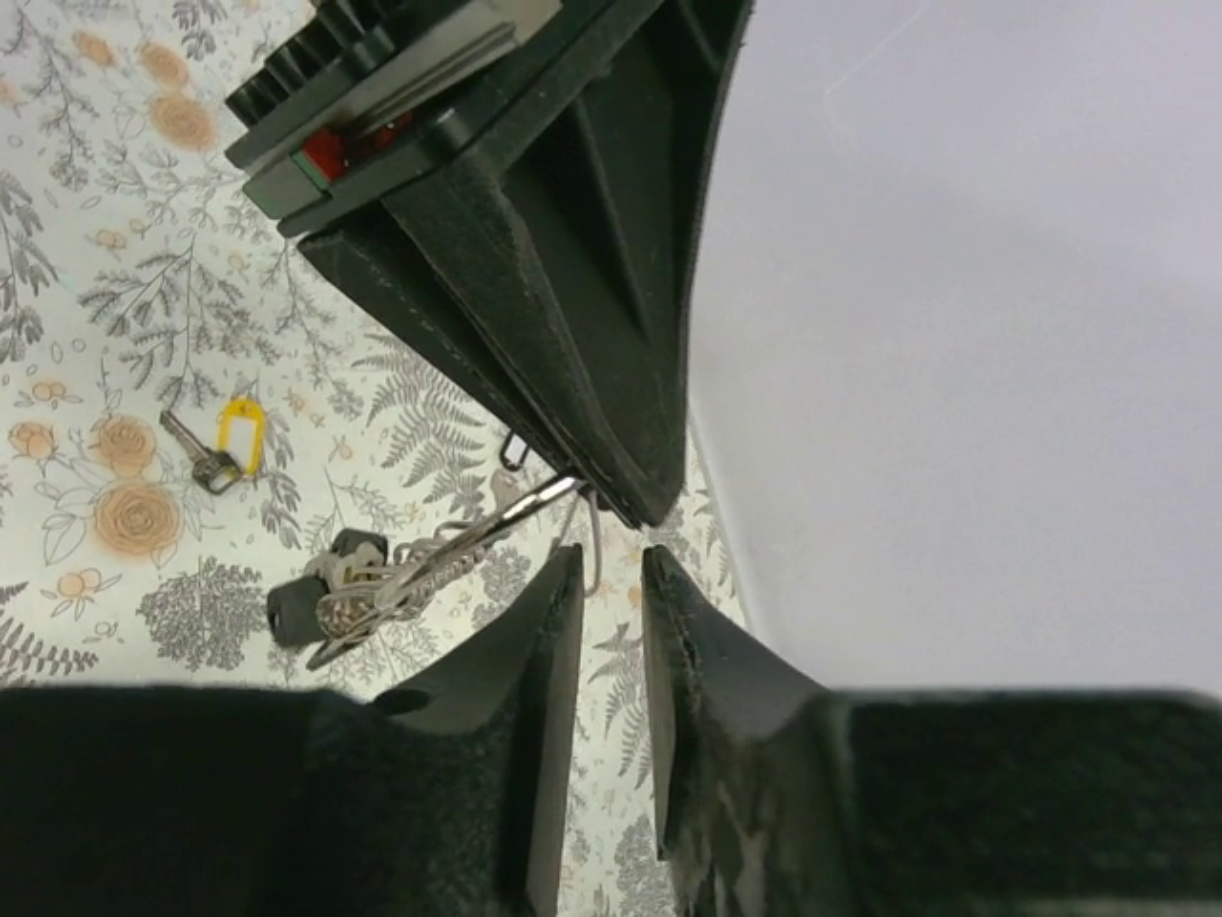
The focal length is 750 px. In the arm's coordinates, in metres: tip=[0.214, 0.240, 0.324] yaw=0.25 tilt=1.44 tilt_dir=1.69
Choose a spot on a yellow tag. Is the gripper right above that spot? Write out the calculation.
Yellow tag: at (243, 419)
Spot straight below the gripper: (134, 741)
Gap right in the image ~ 0.005 m
Gap up in the image ~ 0.178 m
Image right, in the arm's axes = (cos(yaw), sin(yaw)) = (cos(0.25), sin(0.25)) = (0.969, 0.247)
Image up, in the arm's axes = (-sin(yaw), cos(yaw)) = (-0.247, 0.969)
Move = gap right * image right + gap up * image up = 0.005 * (0.969, 0.247) + 0.178 * (-0.247, 0.969) = (-0.039, 0.174) m
Goal = tip + move = (0.214, 0.240) + (-0.039, 0.174) = (0.175, 0.414) m
Distance to move = sqrt((-0.039)**2 + 0.174**2) = 0.178 m
Lined up (within 0.02 m)? 0.178 >= 0.02, so no
